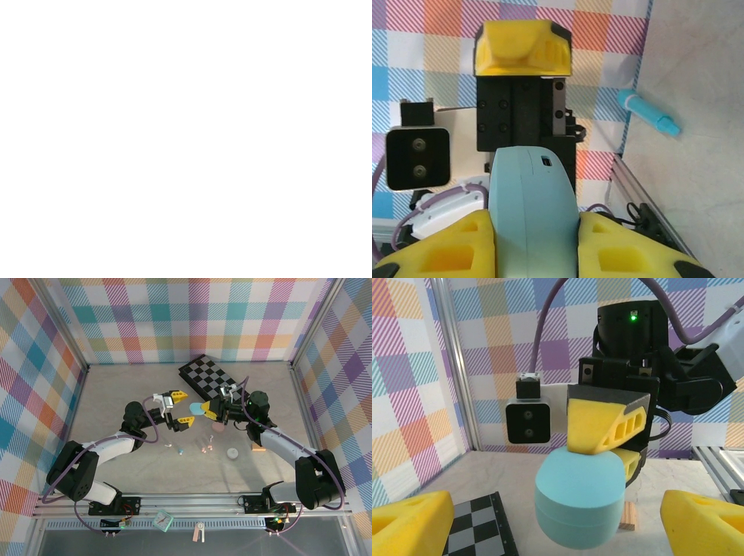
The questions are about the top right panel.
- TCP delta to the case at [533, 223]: left 0.1 centimeters / up 1.2 centimeters / back 0.8 centimeters
